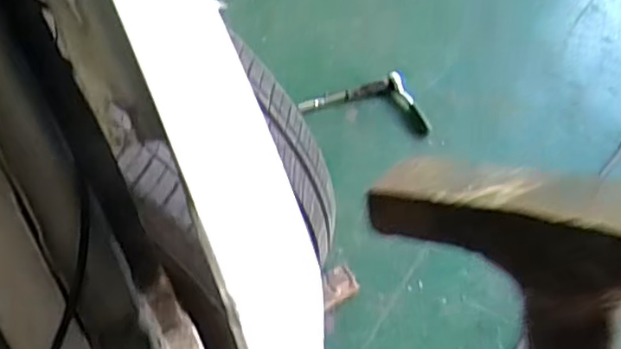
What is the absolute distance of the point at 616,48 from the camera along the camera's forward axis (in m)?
1.294

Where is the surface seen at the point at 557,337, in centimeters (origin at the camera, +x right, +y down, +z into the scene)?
(5.8, 3.8, 15.1)

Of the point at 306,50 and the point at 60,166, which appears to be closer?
the point at 60,166

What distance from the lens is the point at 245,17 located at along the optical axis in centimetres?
138.6

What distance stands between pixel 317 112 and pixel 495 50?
39.5 centimetres

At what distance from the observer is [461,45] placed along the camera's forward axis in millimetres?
1312

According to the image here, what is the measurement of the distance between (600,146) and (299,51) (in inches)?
24.44

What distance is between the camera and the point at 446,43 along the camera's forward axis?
131.2 centimetres

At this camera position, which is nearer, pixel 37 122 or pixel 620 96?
pixel 37 122

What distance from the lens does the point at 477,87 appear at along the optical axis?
4.254 ft

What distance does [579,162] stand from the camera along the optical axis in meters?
1.187

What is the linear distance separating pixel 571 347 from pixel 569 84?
1.212 m

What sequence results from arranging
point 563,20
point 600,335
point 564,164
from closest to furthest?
point 600,335
point 564,164
point 563,20

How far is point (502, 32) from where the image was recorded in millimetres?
1314

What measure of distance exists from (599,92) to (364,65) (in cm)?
46.1

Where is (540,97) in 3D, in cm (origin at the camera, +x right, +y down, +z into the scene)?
(45.6, -15.3, 126.5)

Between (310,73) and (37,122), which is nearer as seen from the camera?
(37,122)

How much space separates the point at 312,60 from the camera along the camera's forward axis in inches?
52.56

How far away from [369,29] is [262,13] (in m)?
0.237

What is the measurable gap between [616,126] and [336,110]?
52.9 centimetres

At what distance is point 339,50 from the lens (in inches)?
51.78

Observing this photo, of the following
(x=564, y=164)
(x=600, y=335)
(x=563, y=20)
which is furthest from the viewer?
(x=563, y=20)

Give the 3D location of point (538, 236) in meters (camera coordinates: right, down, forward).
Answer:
(0.048, 0.013, 0.136)
